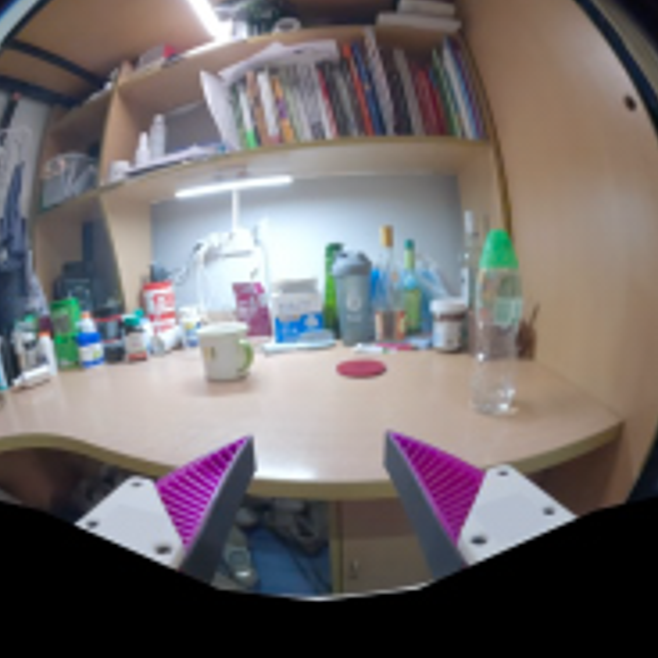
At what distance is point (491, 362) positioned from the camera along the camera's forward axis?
34.2cm

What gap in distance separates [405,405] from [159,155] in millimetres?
896

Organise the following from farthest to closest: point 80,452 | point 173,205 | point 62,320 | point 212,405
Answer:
point 173,205 > point 62,320 > point 212,405 > point 80,452

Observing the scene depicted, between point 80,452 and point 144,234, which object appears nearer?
point 80,452

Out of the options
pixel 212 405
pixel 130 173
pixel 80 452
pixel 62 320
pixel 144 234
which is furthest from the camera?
pixel 144 234

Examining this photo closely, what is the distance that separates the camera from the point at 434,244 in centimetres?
96.3

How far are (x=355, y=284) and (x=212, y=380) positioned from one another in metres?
0.37

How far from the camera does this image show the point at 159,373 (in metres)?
0.58

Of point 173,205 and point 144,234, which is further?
point 173,205

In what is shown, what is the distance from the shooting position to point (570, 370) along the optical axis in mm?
404

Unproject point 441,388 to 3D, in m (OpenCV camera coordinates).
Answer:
(0.174, 0.092, 0.457)

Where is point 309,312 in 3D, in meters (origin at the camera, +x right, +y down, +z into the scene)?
(-0.049, -0.040, 0.783)

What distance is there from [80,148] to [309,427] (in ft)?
4.21

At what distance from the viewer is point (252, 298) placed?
0.81 metres

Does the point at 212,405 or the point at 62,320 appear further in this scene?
the point at 62,320

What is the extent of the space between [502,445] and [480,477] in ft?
0.77

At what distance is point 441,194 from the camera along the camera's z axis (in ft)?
3.03

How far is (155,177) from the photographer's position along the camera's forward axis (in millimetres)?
586

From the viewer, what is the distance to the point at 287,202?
95.1cm

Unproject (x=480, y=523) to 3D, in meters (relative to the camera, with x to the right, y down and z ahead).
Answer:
(0.045, 0.058, 0.070)

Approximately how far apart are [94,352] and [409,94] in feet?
3.11

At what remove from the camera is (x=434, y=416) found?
1.217 ft

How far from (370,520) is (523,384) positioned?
325 millimetres
